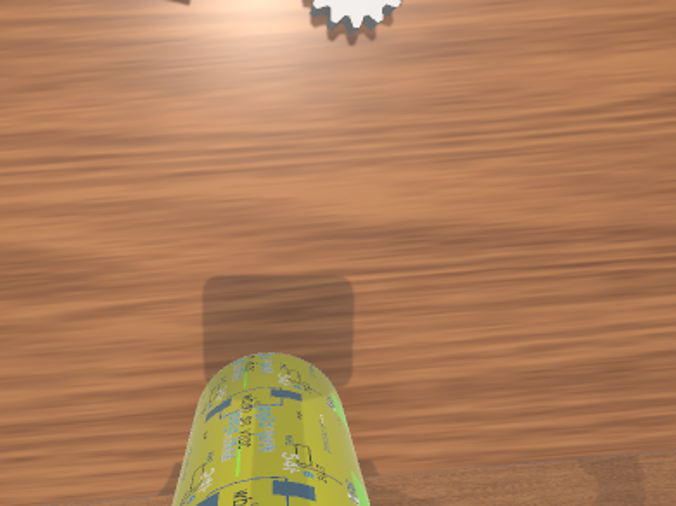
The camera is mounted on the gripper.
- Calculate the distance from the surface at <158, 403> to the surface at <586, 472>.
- As the crow flies, the surface at <158, 403> to the surface at <586, 472> is 121.9 cm.
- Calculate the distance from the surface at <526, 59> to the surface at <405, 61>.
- As the crow flies, the surface at <526, 59> to the surface at <405, 61> is 4.8 cm.
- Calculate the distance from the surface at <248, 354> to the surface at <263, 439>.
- As the crow flies, the surface at <248, 354> to the surface at <263, 439> is 7.5 cm.
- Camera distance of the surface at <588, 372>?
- Looking through the camera, the surface at <588, 372> is about 26.4 cm away.
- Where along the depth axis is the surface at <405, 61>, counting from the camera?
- The z-distance from the camera to the surface at <405, 61> is 22.5 cm.
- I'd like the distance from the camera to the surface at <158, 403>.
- Relative to the camera, the surface at <158, 403> sits at a depth of 24.1 cm.
